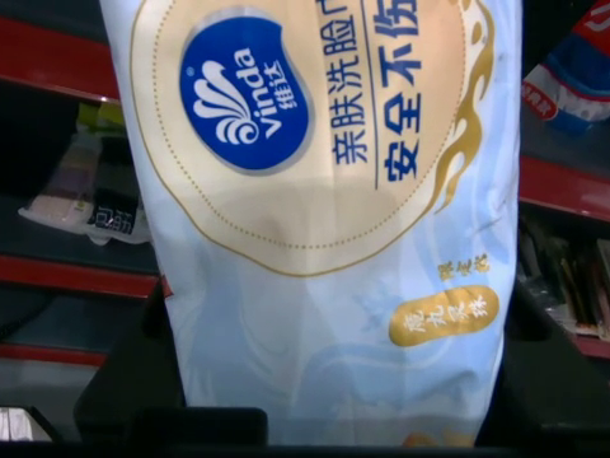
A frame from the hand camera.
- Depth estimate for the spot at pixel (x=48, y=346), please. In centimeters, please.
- Approximately 92.0 cm.
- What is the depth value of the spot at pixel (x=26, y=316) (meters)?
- Approximately 0.918 m.
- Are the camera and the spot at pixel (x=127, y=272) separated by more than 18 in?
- Yep.
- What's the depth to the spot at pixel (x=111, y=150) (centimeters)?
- Approximately 65.0 cm.
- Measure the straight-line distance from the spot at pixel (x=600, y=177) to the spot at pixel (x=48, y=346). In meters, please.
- Approximately 1.049 m.
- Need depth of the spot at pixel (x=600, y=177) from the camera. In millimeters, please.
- Approximately 417 mm.
